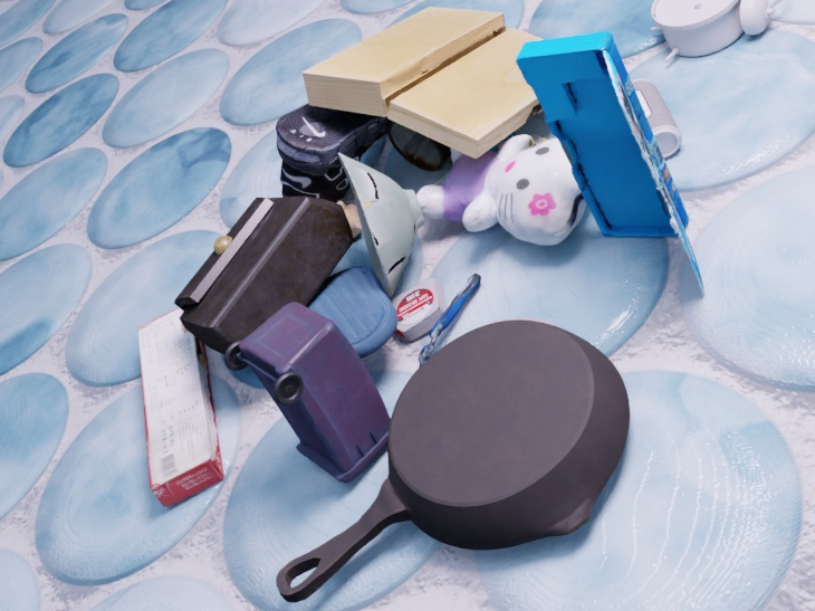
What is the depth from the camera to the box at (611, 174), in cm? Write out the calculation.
Opposite edges: (574, 36), (700, 287)
Actual span across the line of sight ≈ 26.1 cm
Apparent span = √((700 − 574)² + (287 − 36)²) = 281 px
Focal length ≈ 1020 px
Depth = focal length × actual span ÷ apparent span = 1020 × 26.1 ÷ 281 = 94.7 cm
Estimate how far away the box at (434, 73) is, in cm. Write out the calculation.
Opposite edges: (313, 65), (516, 131)
Actual span across the line of sight ≈ 25.4 cm
Apparent span = √((516 − 313)² + (131 − 65)²) = 213 px
Depth = focal length × actual span ÷ apparent span = 1020 × 25.4 ÷ 213 = 121.6 cm
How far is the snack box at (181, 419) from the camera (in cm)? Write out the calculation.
Opposite edges: (163, 315), (190, 498)
Actual span across the line of sight ≈ 21.2 cm
Apparent span = √((190 − 163)² + (498 − 315)²) = 185 px
Depth = focal length × actual span ÷ apparent span = 1020 × 21.2 ÷ 185 = 116.9 cm
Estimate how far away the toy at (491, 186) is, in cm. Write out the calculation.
Opposite edges: (416, 192), (581, 192)
Actual span across the line of sight ≈ 18.2 cm
Apparent span = 581 − 416 = 165 px
Depth = focal length × actual span ÷ apparent span = 1020 × 18.2 ÷ 165 = 112.5 cm
